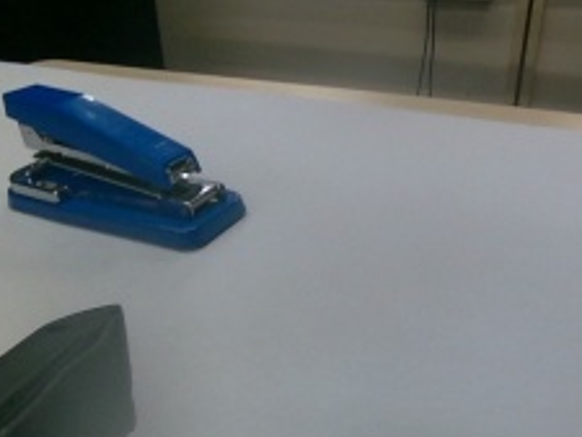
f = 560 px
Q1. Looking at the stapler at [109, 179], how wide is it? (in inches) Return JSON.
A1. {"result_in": 2.3}

